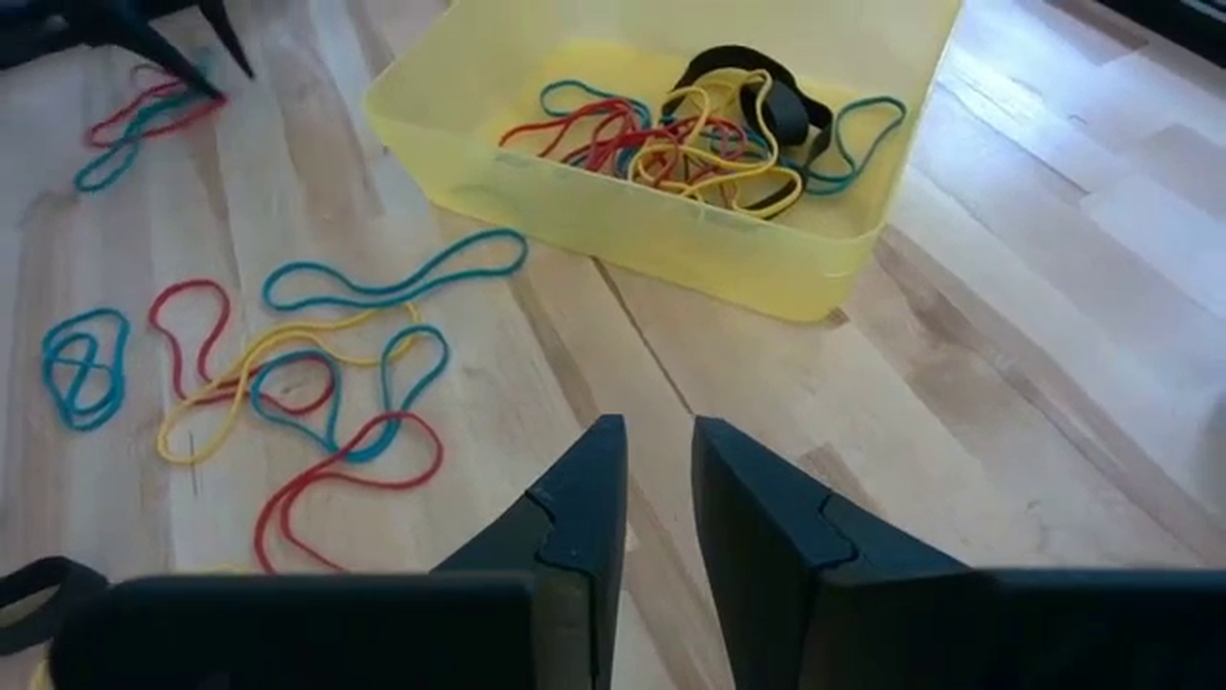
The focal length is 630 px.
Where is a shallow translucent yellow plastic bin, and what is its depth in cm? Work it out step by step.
Position in the image: (862, 46)
Opposite edges: (401, 160), (905, 160)
Apparent size = 905 - 401 = 504 px
Physical size ≈ 26.3 cm
Depth = focal length × physical size / apparent size = 630 × 26.3 / 504 = 32.9 cm
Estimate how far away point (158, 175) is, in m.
0.400
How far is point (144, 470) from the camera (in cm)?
28.4
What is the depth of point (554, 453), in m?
0.267
